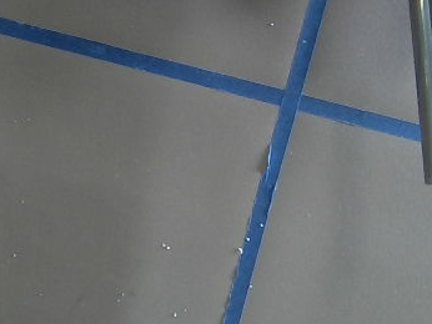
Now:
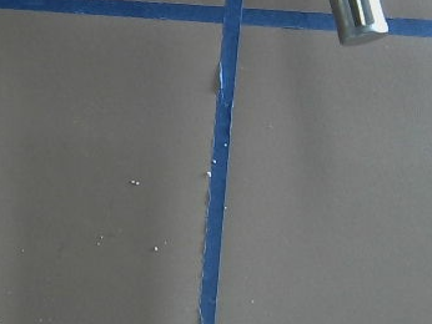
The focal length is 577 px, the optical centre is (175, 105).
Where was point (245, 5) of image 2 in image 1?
[305, 92]
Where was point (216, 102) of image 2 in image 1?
[259, 182]
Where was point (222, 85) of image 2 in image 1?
[269, 166]
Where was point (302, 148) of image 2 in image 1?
[335, 241]
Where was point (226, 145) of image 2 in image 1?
[262, 225]
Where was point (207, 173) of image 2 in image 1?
[239, 250]
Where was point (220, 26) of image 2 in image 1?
[277, 108]
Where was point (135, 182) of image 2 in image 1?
[166, 246]
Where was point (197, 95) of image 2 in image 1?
[243, 171]
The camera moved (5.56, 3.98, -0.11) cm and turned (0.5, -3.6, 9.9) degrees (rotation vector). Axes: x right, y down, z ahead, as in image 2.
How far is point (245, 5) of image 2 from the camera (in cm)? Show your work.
Match in image 1: (305, 92)
Lens distortion: small
Corrected for the turn = (305, 92) rotated by (-0.5, 3.6, -9.9) degrees = (340, 71)
Shift in x = 340 - 245 = 95 px
Pixels from centre = 340 - 175 = 165 px
Depth = (focal length * move right - pixels from centre * move ahead) / shift = (577 * 5.56 - 165 * (-0.11)) / 95 = (3208.12 - (-18.15)) / 95 = 3226.27 / 95 = 34.0 cm
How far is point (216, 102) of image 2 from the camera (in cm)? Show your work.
Match in image 1: (259, 182)
Lens distortion: small
Corrected for the turn = (259, 182) rotated by (-0.5, 3.6, -9.9) degrees = (309, 169)
Shift in x = 309 - 216 = 93 px
Pixels from centre = 309 - 175 = 134 px
Depth = (focal length * move right - pixels from centre * move ahead) / shift = (577 * 5.56 - 134 * (-0.11)) / 93 = (3208.12 - (-14.74)) / 93 = 3222.86 / 93 = 34.7 cm
